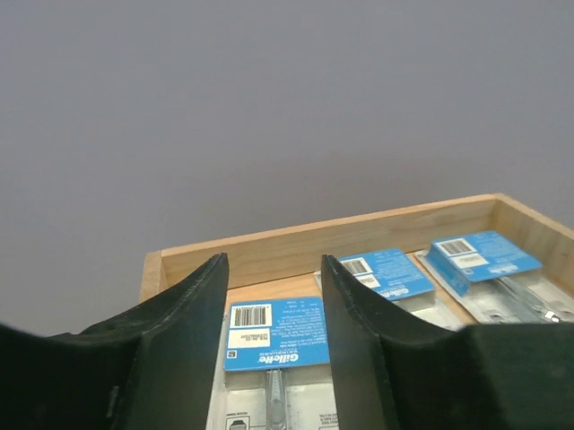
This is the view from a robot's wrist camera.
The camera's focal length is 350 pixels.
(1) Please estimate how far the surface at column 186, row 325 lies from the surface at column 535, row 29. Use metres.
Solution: It's about 0.482 m.
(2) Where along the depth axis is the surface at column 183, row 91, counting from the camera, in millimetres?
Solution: The depth is 360 mm.
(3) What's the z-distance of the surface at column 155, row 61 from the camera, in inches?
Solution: 13.4 in from the camera.
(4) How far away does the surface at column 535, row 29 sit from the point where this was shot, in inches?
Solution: Around 15.1 in.
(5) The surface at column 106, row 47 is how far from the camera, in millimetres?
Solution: Looks like 328 mm.
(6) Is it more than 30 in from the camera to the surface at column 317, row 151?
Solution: No
